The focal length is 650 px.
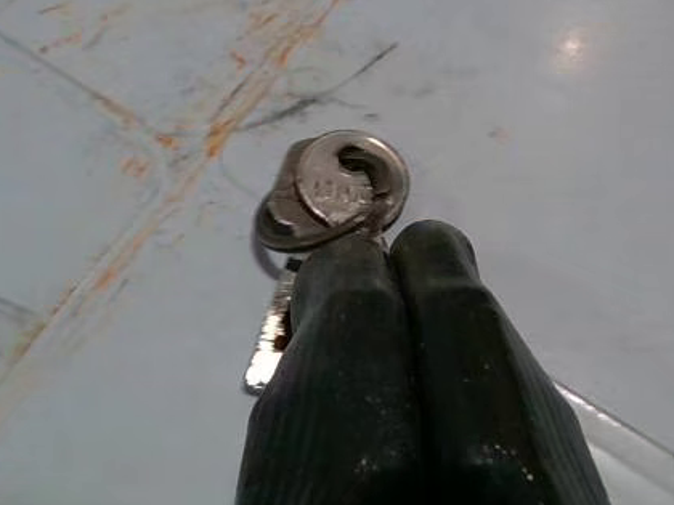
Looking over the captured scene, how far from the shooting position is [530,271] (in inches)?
4.42

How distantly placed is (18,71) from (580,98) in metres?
0.123

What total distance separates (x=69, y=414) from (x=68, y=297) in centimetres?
2.1

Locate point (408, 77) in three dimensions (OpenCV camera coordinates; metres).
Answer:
(0.015, -0.038, 0.138)

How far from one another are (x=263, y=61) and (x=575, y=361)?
9.0 centimetres

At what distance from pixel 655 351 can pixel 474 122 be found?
0.055 m

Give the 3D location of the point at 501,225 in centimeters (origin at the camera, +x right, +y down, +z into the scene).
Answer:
(3.0, -0.5, 11.7)

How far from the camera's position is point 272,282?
0.112 m

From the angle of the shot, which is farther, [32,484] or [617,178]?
[617,178]

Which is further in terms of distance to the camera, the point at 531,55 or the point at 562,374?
the point at 531,55

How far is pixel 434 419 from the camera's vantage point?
0.211 ft

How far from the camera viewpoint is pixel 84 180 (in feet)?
0.412

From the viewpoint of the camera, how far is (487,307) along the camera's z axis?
0.083m

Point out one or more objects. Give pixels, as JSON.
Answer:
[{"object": "ring", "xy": [331, 191]}]

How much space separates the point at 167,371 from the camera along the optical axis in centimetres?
10.4

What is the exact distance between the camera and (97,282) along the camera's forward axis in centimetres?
11.4

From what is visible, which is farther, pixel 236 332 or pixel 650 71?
pixel 650 71

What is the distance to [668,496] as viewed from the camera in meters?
0.093
